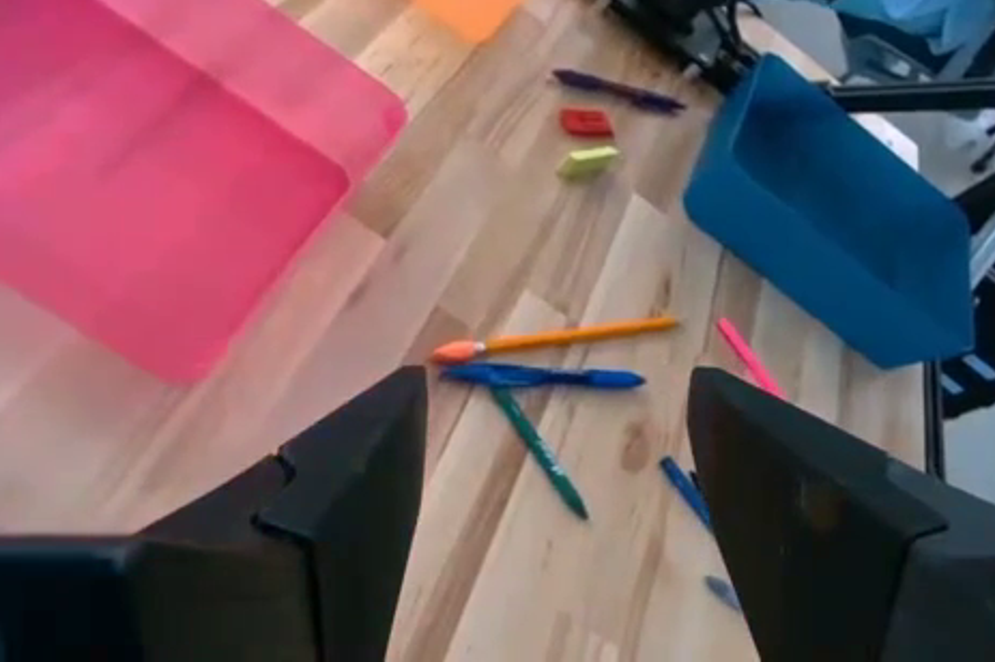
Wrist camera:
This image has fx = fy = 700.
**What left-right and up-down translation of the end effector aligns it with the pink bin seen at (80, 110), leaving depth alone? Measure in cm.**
23.8 left, then 1.5 up

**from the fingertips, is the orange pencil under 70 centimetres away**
Yes

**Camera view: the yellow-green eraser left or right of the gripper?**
right

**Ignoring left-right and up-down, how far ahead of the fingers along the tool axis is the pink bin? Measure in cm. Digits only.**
27.8

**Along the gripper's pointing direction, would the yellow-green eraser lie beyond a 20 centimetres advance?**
Yes

